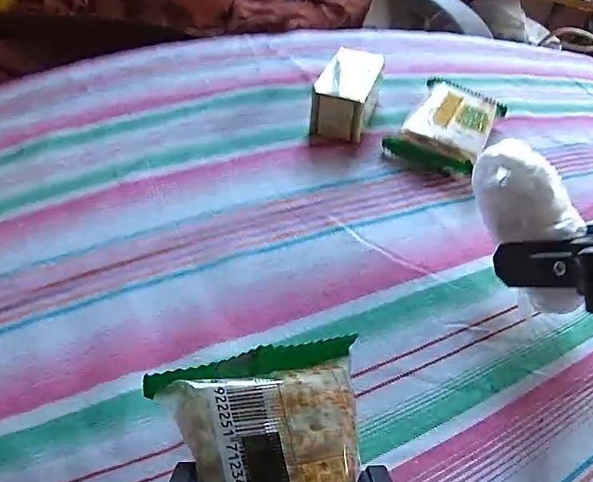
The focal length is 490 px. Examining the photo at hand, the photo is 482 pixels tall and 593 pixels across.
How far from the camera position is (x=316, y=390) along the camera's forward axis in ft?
0.389

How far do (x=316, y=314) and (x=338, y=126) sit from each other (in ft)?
0.448

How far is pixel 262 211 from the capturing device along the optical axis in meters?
0.237

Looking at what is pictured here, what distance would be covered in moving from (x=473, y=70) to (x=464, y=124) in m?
0.157

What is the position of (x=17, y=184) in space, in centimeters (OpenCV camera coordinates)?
(-14.9, -3.7, 23.5)

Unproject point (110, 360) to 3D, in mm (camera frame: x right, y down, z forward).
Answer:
(-69, 42, 168)

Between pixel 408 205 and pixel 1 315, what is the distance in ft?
0.667

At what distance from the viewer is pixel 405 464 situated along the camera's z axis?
153mm

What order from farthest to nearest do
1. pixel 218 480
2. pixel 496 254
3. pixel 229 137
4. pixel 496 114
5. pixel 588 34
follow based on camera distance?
1. pixel 588 34
2. pixel 496 114
3. pixel 229 137
4. pixel 496 254
5. pixel 218 480

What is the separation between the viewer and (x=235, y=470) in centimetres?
10.3

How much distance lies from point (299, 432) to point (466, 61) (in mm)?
421

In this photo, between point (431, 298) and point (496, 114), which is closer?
point (431, 298)

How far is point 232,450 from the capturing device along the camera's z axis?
10.6 centimetres

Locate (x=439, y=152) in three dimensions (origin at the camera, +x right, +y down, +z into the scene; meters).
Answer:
(0.082, -0.054, 0.276)

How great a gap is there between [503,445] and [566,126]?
1.051 ft

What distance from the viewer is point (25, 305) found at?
0.181 meters

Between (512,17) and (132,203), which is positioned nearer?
(132,203)

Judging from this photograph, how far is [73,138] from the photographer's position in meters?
0.268

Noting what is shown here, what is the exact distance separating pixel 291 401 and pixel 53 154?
0.714ft

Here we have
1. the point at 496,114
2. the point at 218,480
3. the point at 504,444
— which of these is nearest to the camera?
the point at 218,480

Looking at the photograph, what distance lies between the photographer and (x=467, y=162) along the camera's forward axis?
0.271 m

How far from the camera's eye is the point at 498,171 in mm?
195

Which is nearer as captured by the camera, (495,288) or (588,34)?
(495,288)
